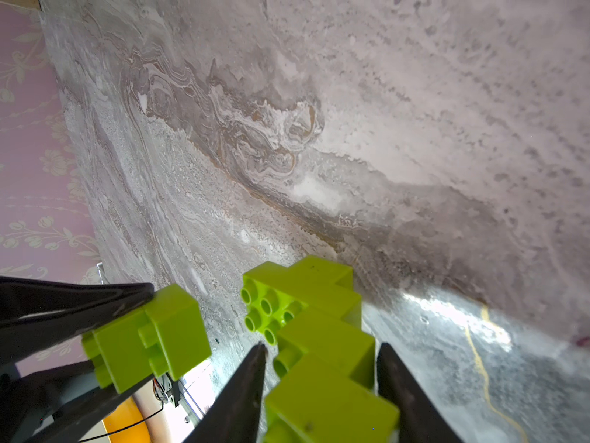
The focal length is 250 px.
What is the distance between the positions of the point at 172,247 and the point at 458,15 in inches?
12.59

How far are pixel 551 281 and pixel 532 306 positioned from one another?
1.1 centimetres

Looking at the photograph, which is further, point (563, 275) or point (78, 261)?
point (78, 261)

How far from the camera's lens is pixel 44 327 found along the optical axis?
0.113 meters

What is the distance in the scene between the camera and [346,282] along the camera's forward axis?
0.127 metres

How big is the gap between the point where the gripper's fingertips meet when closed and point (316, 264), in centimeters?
5.0

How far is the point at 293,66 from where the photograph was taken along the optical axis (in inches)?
5.09

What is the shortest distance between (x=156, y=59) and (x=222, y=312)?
22.4 cm

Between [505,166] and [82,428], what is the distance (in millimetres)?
203

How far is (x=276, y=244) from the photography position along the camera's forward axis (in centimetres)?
17.6

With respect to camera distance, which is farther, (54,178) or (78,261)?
(78,261)

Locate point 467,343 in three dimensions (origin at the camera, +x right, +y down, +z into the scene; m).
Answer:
(0.076, 0.050, 0.103)

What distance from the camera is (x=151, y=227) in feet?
1.120

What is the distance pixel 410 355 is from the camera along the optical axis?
0.407ft

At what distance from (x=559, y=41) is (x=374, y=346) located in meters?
0.104

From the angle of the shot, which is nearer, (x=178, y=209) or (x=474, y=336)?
(x=474, y=336)

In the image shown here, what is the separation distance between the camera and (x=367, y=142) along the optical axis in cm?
11.2

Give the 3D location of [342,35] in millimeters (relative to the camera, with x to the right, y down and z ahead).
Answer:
(22, -77, 108)

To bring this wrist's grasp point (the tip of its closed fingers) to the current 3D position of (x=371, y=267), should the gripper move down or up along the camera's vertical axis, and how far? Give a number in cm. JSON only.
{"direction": "up", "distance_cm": 2.7}

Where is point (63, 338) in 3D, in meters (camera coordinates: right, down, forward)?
(-0.098, 0.047, 0.117)

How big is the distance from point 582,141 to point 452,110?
0.125 feet

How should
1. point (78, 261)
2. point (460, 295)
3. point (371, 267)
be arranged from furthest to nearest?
point (78, 261)
point (371, 267)
point (460, 295)

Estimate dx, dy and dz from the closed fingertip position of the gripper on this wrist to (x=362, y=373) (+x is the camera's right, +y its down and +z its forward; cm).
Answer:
(1.4, -0.1, -1.2)

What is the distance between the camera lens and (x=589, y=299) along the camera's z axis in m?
0.073

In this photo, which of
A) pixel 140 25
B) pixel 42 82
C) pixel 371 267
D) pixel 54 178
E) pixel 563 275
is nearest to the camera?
pixel 563 275

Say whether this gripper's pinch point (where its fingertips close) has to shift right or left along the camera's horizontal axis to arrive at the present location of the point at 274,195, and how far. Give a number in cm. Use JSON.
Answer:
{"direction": "left", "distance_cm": 2.2}

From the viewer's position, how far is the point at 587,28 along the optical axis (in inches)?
2.36
